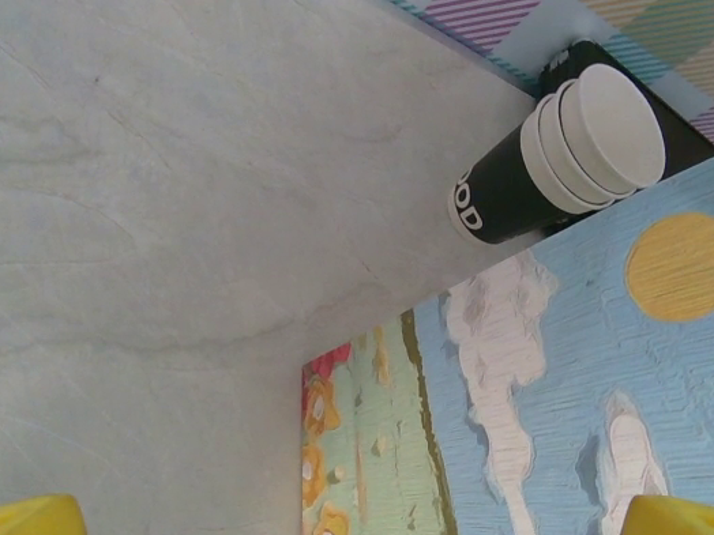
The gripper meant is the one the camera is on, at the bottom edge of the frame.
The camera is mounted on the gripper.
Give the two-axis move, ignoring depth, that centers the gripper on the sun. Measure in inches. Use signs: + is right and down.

(3.7, -0.9)

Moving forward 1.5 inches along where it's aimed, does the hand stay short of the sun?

Yep.

